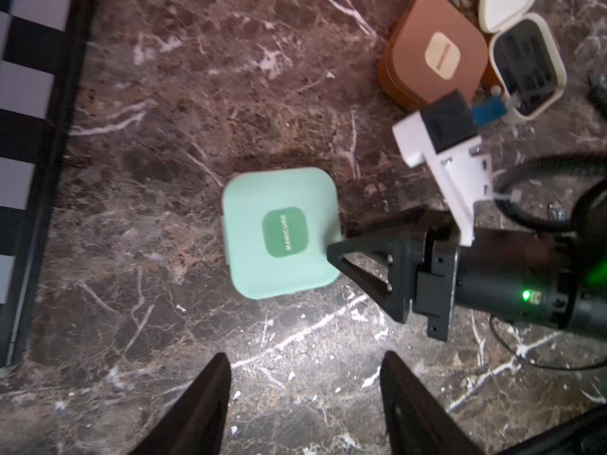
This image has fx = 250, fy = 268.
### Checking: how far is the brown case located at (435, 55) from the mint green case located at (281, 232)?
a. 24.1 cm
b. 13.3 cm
a. 24.1 cm

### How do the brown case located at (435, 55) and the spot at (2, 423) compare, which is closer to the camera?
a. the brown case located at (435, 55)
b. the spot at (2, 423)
b. the spot at (2, 423)

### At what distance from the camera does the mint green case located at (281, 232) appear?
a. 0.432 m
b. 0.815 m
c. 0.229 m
c. 0.229 m

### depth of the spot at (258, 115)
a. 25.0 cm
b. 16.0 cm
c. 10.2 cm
a. 25.0 cm

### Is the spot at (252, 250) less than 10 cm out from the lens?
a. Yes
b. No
b. No

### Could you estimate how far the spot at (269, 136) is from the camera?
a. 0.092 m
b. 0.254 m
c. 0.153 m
b. 0.254 m

